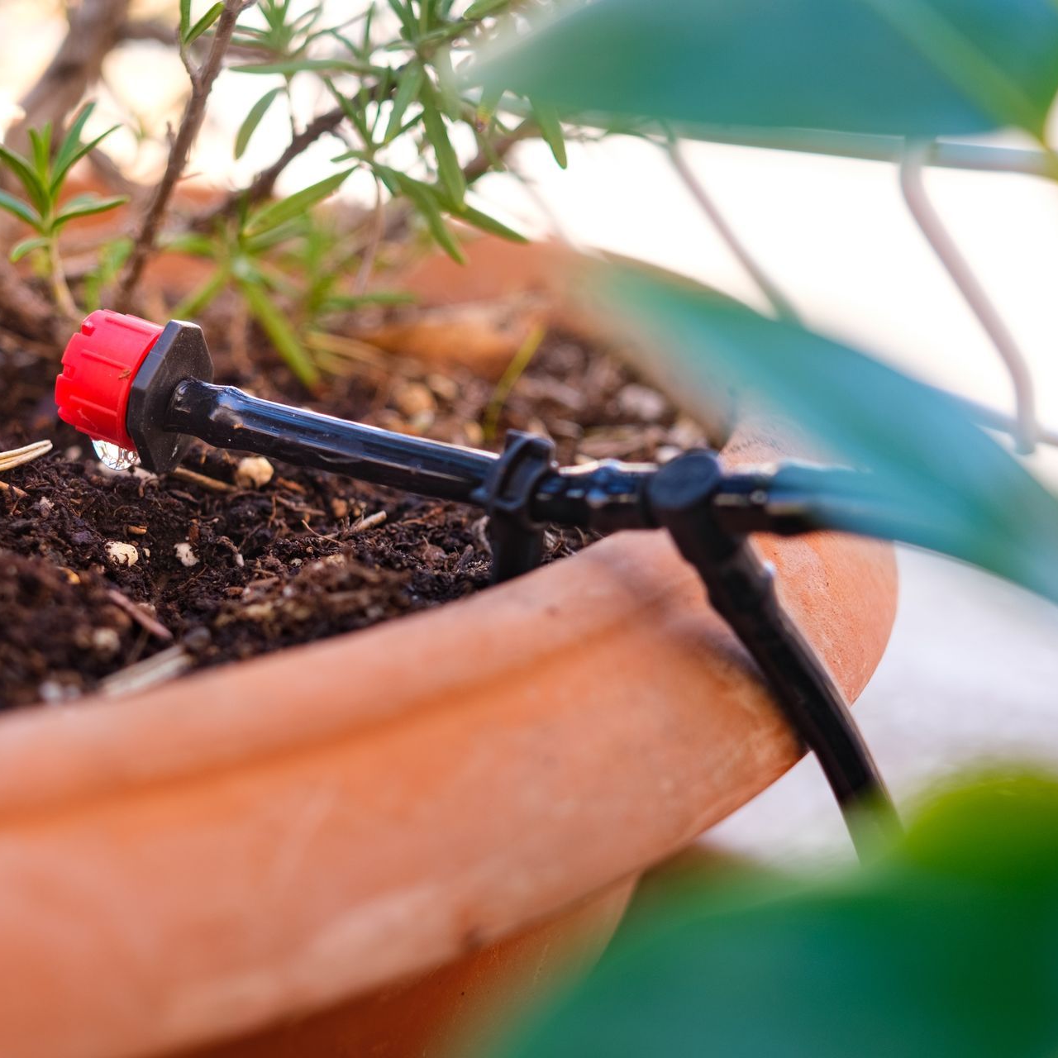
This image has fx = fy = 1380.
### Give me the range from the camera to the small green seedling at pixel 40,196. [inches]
It's about 8.7 in away.

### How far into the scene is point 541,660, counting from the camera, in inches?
5.4 in from the camera.

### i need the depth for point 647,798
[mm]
The camera is 136 mm from point 647,798.

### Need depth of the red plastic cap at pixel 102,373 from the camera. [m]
Roughly 0.179 m.

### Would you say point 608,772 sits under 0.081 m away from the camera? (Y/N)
N.

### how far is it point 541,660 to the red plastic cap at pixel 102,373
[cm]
I get 7.4 cm.

